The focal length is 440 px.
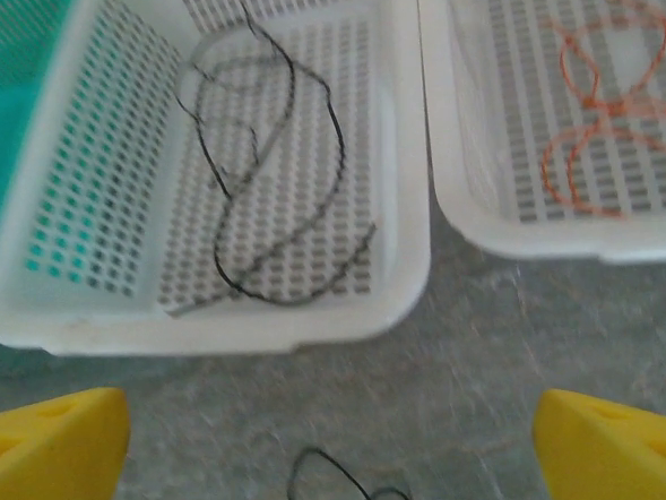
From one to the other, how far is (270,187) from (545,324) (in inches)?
8.55

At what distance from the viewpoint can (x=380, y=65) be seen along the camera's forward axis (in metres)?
0.360

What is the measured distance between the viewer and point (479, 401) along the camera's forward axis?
0.260 m

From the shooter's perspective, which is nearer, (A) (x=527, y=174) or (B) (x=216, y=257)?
(A) (x=527, y=174)

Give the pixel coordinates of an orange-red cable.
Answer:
(603,101)

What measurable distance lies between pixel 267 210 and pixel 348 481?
0.641 ft

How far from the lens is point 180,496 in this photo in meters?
0.291

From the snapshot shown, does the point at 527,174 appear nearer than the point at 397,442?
No

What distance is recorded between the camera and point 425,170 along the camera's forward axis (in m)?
0.204

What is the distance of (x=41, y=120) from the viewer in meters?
0.304

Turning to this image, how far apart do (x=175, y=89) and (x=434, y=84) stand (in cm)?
28.5

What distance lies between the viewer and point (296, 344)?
195 mm

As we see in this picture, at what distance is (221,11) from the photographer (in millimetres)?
406

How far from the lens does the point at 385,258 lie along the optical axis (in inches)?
11.69

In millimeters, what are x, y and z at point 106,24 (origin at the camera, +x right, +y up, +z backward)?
(-186, 186, -357)

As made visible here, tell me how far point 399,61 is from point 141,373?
0.926 ft

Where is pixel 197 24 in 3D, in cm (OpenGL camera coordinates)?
(-13.1, 21.7, -41.9)

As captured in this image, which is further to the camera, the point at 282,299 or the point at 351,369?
the point at 282,299
